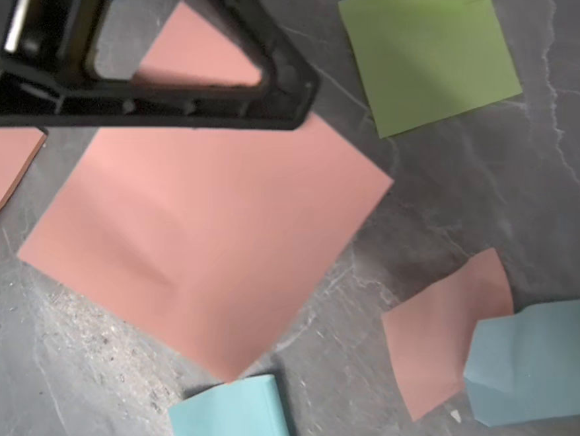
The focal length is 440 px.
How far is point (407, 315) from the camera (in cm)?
20.6
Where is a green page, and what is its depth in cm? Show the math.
Position in the image: (426, 34)
Edge pixels: (359, 70), (499, 26)
Span in the image = √((499 - 359)² + (70 - 26)²) = 147 px
Actual span ≈ 7.3 cm
Depth = focal length × actual span / span in the image = 440 × 7.3 / 147 = 21.9 cm
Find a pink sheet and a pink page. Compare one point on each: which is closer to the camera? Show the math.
Pink sheet: pixel (197, 227), depth ≈ 12.6 cm
Pink page: pixel (430, 327), depth ≈ 21.1 cm
Depths: 12.6 < 21.1
Answer: pink sheet
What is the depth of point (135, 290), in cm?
12.9
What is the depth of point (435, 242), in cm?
22.9
